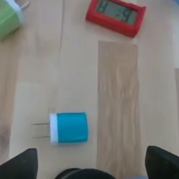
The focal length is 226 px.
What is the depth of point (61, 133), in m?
0.205
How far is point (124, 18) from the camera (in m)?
0.255
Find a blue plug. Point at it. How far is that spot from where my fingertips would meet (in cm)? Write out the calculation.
Where the fingertips would meet: at (94, 158), depth ~ 11.0 cm
Blue plug: at (69, 127), depth ~ 20.4 cm
Ahead = object depth - fingertip depth = 20.4 - 11.0 = 9.4 cm
Right of the fingertips ~ -1.4 cm
Down from the fingertips ~ -1.1 cm
Straight-line distance = sqrt(ahead**2 + right**2 + down**2) = sqrt(9.4**2 + (-1.4)**2 + (-1.1)**2) = 9.6 cm
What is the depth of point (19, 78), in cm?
23.9
